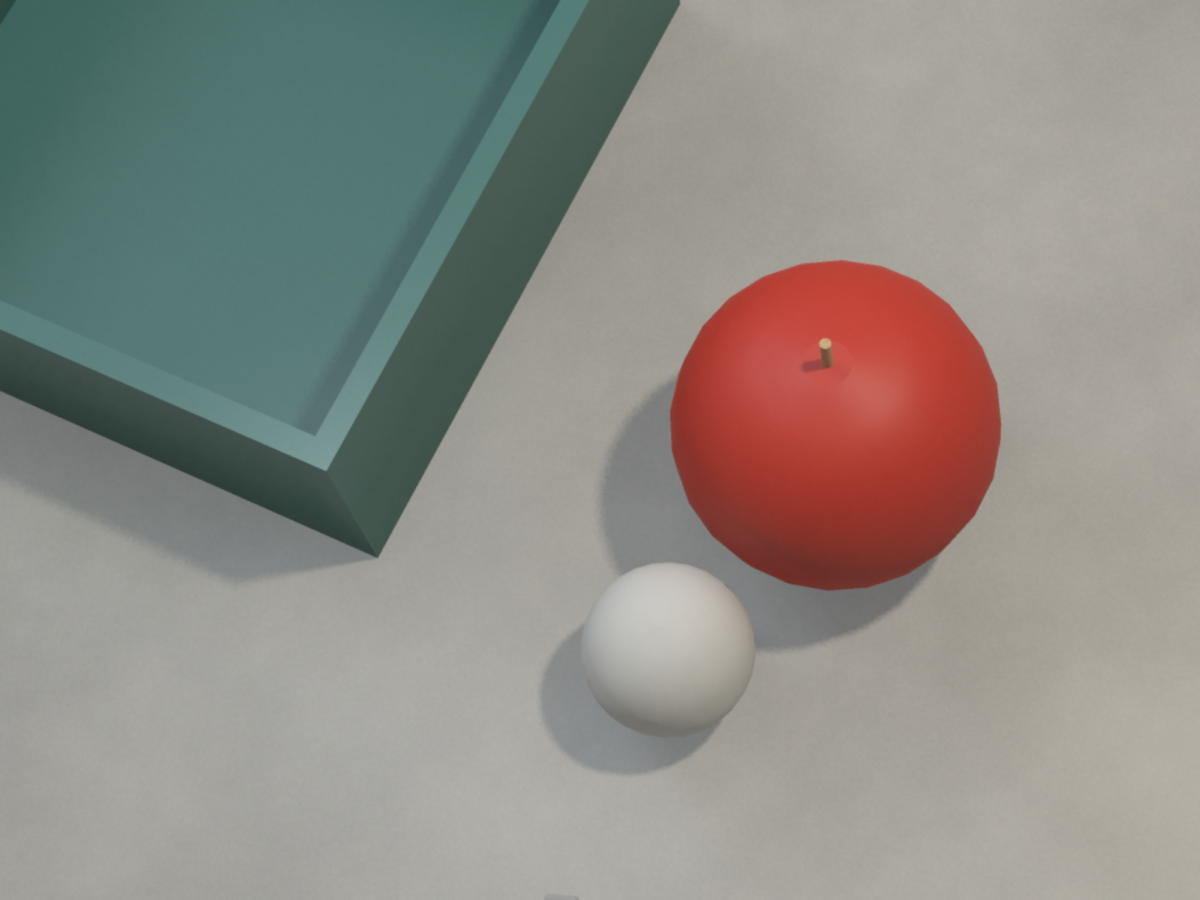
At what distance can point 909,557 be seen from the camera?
0.59m

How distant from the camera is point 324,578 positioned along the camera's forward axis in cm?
64.8

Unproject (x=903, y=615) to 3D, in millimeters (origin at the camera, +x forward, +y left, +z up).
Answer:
(626, -71, -39)

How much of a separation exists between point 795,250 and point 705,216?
2.5cm

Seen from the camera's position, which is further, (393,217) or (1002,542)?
(393,217)

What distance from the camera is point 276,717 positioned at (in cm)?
63.6

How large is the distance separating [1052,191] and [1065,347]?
43mm

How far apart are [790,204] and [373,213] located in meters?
0.11

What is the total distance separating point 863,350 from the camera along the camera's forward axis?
22.74 inches

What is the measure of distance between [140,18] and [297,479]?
0.17 m

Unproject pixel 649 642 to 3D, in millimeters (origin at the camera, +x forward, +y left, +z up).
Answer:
(589, -11, -42)

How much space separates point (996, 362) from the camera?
0.65 meters

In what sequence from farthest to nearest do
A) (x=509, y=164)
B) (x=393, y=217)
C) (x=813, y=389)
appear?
(x=393, y=217) → (x=509, y=164) → (x=813, y=389)

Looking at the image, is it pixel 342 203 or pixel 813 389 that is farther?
pixel 342 203

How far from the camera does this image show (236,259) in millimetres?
681

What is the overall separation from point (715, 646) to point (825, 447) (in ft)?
0.17

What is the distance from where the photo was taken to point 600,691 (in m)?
0.60

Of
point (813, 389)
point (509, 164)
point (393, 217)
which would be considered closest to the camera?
point (813, 389)

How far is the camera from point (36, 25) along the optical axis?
2.348 ft

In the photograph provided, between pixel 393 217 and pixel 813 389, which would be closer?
pixel 813 389

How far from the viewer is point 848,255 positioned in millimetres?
663

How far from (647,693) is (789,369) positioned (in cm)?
7.9

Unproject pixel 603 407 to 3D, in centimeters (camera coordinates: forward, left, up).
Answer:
(65.5, -0.1, 1.0)
